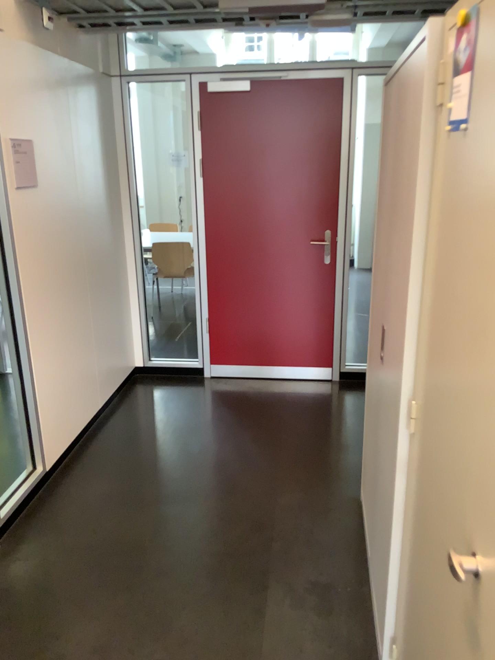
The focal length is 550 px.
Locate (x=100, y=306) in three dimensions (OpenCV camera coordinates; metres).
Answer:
(-0.94, -0.10, 3.52)

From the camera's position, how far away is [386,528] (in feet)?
5.82

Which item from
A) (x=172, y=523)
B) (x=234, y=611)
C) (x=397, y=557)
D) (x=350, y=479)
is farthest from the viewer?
(x=350, y=479)

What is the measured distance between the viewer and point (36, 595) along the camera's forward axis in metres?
2.09

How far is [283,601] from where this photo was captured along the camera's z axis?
2055 millimetres

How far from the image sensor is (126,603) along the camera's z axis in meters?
2.05

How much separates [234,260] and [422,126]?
274 cm

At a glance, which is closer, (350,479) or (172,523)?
(172,523)

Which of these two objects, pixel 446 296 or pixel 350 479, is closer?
pixel 446 296

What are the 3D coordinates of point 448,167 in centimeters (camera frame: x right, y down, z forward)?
(41, -31, 110)

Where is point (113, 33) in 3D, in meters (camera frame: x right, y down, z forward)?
(-0.77, -1.68, 3.17)

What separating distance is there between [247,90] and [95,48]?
3.20 ft

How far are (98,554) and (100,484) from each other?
21.0 inches

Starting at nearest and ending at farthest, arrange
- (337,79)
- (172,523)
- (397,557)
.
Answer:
(397,557) → (172,523) → (337,79)

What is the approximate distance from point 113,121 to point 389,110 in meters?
2.22

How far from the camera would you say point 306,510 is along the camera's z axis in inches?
102

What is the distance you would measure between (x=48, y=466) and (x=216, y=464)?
34.4 inches

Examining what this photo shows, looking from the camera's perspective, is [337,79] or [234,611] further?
[337,79]

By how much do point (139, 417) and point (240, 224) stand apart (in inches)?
59.0

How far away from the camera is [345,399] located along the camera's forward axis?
12.6 feet

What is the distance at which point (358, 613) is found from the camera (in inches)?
78.3

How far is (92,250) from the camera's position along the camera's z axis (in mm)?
3357

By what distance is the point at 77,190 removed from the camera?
3.12m
